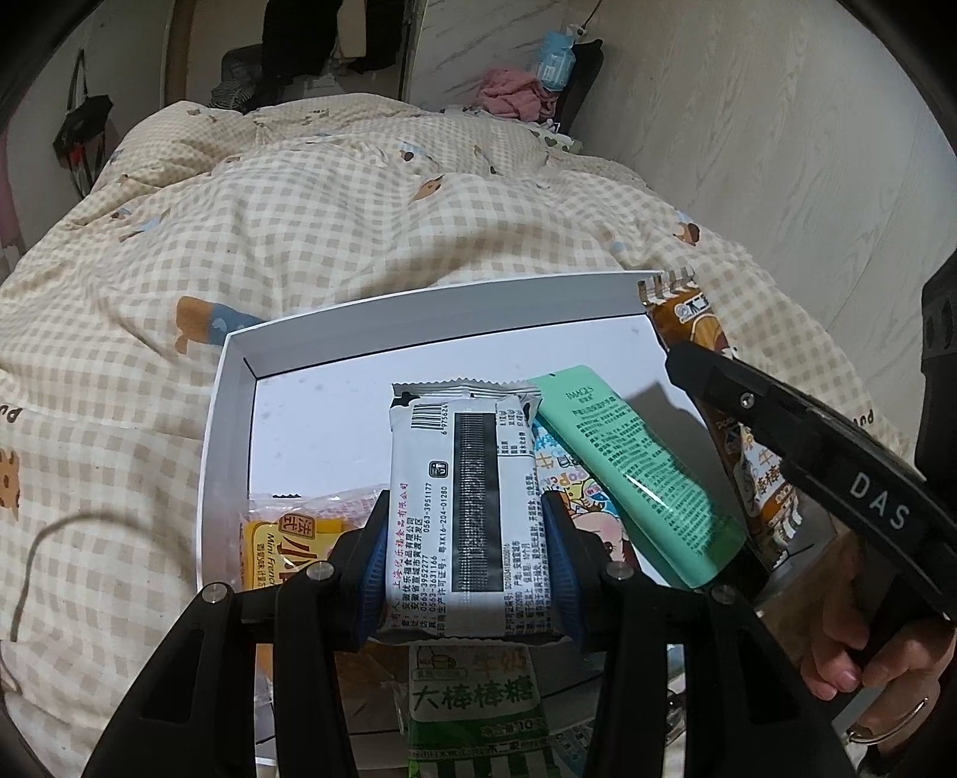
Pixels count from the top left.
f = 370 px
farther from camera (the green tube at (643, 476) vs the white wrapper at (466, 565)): The green tube.
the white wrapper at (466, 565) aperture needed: 43 millimeters.
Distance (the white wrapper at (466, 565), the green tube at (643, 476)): 84 millimeters.
